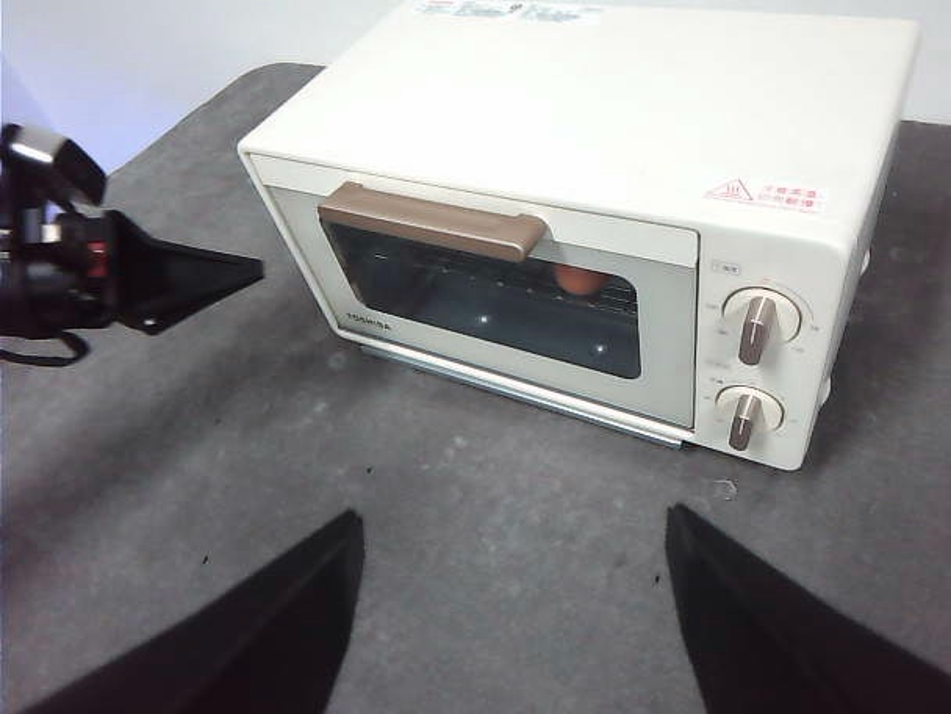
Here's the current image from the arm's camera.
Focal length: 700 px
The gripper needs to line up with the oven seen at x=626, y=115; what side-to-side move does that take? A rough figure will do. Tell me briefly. 62 mm right to line up with the oven.
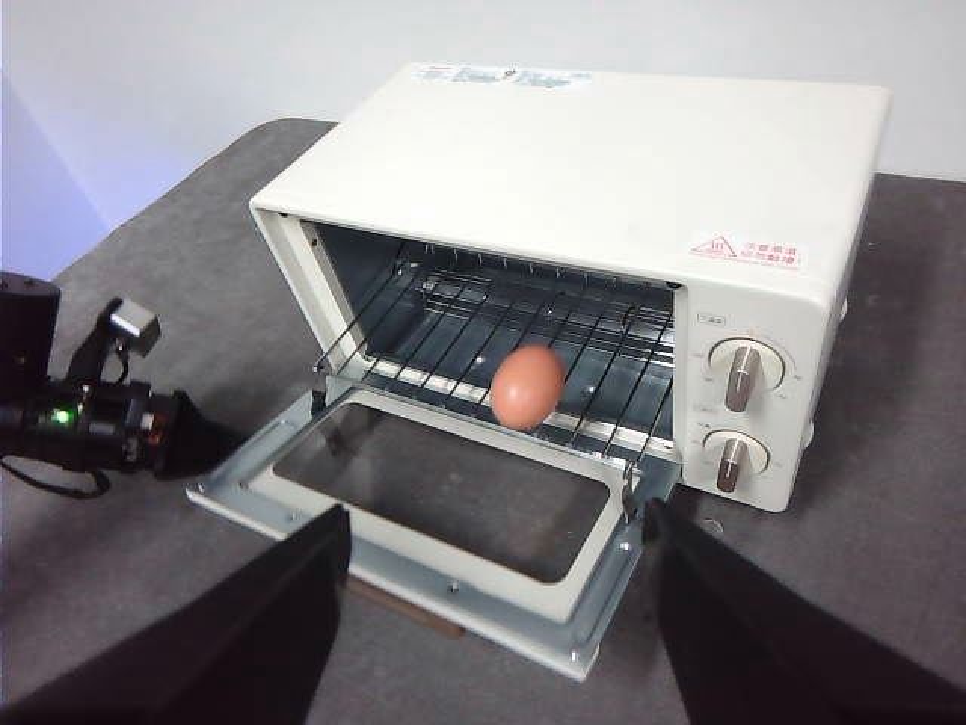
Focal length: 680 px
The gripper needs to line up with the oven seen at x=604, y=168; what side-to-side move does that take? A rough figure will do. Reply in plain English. 64 mm right to line up with the oven seen at x=604, y=168.
